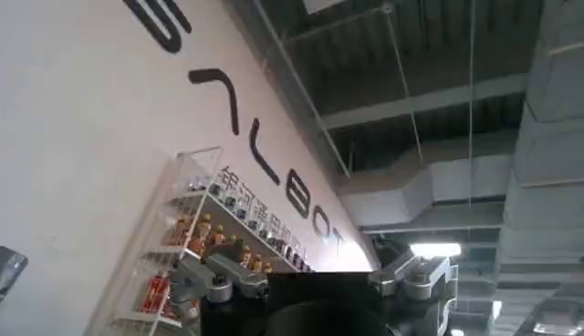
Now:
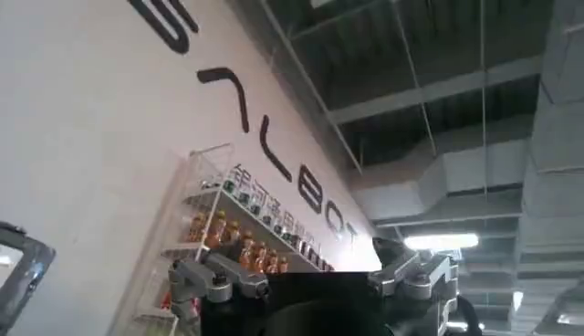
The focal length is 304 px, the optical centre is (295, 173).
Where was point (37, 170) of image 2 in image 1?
[17, 167]
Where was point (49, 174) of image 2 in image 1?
[29, 172]
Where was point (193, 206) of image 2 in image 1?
[179, 208]
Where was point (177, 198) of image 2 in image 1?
[162, 199]
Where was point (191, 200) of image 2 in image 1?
[176, 202]
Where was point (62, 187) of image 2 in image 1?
[42, 185]
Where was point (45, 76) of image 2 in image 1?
[29, 71]
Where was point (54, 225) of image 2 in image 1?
[32, 224]
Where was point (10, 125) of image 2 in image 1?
out of view
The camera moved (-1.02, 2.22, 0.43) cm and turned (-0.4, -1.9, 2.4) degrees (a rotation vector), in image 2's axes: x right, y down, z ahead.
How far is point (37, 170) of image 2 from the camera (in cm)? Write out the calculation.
Match in image 1: (17, 167)
Lens distortion: small
With the camera's turn undone = (17, 167) rotated by (0.4, 1.9, -2.4) degrees = (35, 176)
Disparity in y = 176 − 170 = 6 px, too small to triangulate
Estimated depth ≈ 95.9 cm
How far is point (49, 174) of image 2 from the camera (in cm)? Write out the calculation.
Match in image 1: (29, 172)
Lens distortion: small
With the camera's turn undone = (29, 172) rotated by (0.4, 1.9, -2.4) degrees = (46, 181)
Disparity in y = 181 − 174 = 7 px, too small to triangulate
Estimated depth ≈ 99.0 cm
